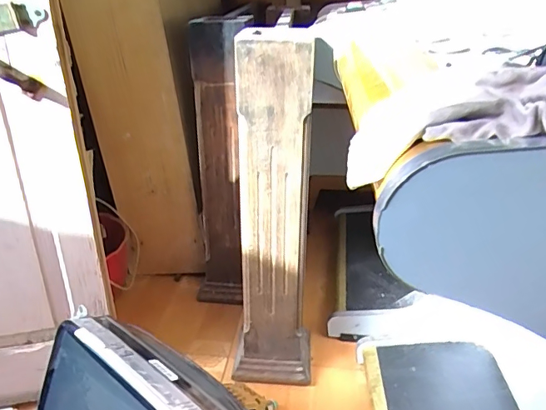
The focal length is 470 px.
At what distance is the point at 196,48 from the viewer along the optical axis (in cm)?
111.1

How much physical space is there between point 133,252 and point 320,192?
2.359ft

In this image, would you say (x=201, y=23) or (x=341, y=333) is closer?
(x=201, y=23)

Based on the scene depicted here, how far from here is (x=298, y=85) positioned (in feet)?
2.56

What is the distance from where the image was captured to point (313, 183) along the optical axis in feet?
5.70

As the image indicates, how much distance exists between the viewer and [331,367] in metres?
1.11

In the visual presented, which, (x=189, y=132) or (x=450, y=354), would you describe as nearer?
(x=450, y=354)

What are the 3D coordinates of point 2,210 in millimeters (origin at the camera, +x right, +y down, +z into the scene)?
(-457, 9, 798)

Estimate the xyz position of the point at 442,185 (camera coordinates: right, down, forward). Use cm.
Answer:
(9.9, -1.1, 27.7)

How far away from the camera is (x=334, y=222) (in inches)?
69.54

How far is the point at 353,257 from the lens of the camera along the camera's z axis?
144.8 centimetres

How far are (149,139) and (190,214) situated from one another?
0.25 metres

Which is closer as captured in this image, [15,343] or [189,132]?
[15,343]

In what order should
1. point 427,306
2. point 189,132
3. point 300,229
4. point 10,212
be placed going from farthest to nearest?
point 189,132
point 427,306
point 300,229
point 10,212

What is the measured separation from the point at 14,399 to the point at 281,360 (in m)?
0.56

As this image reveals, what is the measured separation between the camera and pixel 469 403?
912 millimetres

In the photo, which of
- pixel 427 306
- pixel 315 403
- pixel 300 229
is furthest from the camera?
pixel 427 306

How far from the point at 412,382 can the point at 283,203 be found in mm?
471

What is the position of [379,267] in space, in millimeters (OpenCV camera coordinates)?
(305, 177, 1346)

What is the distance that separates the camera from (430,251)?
0.995 ft

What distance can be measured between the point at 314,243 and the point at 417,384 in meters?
0.70

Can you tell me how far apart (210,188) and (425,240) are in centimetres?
98.4

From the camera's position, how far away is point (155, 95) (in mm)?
1057
